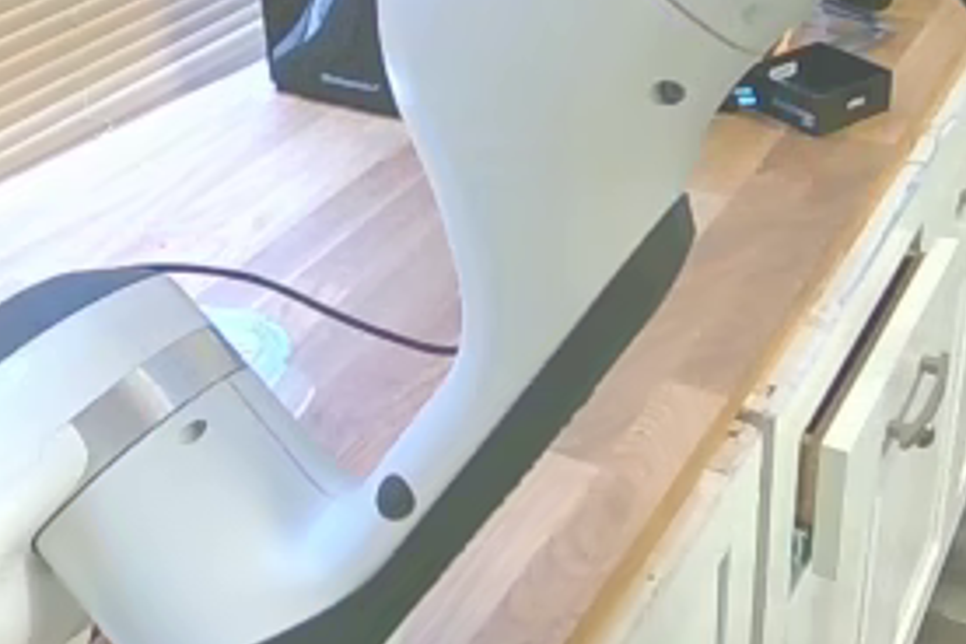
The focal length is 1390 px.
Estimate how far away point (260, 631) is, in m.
0.440
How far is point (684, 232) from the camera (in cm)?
40.0
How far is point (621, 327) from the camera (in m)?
0.388
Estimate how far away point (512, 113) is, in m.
0.361
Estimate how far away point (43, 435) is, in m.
0.443
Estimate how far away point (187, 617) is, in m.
0.443
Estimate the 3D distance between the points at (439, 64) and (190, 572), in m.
0.194
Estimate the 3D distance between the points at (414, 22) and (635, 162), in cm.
7.0
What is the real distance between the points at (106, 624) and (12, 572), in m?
0.038
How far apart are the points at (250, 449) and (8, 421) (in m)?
0.078
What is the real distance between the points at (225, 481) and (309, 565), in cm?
3.9
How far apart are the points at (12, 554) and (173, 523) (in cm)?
5.1
